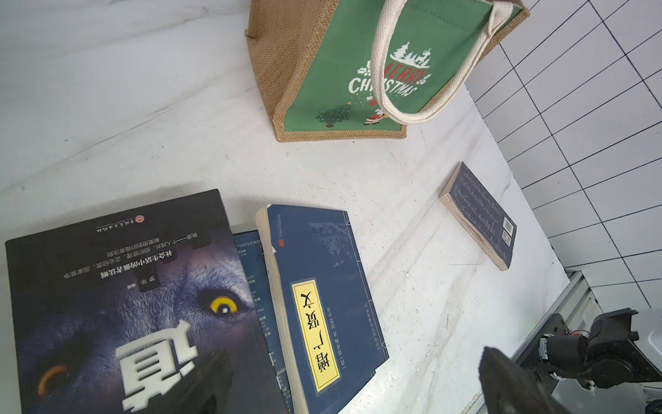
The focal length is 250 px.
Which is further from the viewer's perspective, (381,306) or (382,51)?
(381,306)

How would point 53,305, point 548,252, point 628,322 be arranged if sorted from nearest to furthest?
point 53,305 < point 628,322 < point 548,252

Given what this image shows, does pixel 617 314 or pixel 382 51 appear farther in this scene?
pixel 617 314

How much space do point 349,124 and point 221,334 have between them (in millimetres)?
308

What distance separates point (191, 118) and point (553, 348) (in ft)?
2.095

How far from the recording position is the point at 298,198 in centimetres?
34.1

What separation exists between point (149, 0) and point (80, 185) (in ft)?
0.836

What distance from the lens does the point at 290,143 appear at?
0.368 meters

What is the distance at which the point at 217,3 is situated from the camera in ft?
1.342

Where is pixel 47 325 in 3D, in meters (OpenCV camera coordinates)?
(-0.192, 0.076, 0.188)

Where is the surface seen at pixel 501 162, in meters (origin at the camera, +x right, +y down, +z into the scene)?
(0.436, -0.106, 0.622)

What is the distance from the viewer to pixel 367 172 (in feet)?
1.349

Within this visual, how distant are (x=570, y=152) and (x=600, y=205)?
13.1 centimetres

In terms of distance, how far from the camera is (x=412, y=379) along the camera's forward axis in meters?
0.313

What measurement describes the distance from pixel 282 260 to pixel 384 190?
21.9 centimetres

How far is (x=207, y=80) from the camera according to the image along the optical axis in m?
0.351

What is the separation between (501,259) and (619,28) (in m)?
0.510

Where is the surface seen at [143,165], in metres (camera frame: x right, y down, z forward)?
(-0.192, -0.039, 0.281)

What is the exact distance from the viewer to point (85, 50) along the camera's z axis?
302 millimetres

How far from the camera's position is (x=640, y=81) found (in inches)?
18.40

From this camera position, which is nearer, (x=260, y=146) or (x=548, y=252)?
(x=260, y=146)

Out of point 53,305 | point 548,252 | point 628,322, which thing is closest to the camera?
point 53,305

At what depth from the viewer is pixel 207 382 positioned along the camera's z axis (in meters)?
0.083
